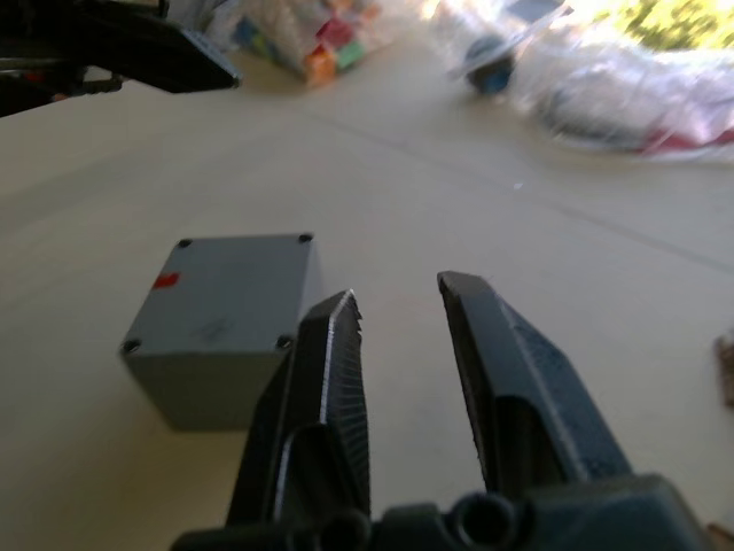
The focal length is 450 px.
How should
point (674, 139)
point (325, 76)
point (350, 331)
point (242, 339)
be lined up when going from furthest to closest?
point (325, 76) → point (674, 139) → point (242, 339) → point (350, 331)

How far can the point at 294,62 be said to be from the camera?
1.534 ft

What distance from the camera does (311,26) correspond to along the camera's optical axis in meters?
0.494

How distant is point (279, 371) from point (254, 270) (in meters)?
0.112

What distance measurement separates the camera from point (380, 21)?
1.762 feet

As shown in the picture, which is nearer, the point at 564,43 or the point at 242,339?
the point at 242,339

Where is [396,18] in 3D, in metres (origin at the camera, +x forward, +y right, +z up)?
(0.550, 0.035, 0.315)

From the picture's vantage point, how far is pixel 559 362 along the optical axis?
6.6 centimetres

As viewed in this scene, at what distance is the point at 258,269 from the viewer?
0.178 metres

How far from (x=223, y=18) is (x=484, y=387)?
23.60 inches

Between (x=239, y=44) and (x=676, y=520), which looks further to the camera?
(x=239, y=44)

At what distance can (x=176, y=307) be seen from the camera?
16.8 centimetres

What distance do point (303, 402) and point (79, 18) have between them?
19.1 cm

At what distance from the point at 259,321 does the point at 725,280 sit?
0.813 feet

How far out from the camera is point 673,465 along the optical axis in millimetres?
170

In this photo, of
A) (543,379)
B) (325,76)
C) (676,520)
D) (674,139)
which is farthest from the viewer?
(325,76)

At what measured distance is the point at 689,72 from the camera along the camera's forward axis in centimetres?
37.4

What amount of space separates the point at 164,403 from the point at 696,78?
457 mm

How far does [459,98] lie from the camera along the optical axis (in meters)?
0.410

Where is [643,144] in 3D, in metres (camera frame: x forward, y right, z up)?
(0.337, 0.210, 0.099)

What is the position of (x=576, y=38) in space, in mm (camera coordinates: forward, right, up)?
(417, 196, 221)

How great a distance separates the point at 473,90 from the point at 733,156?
0.213 metres

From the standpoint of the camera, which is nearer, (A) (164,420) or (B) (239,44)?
(A) (164,420)
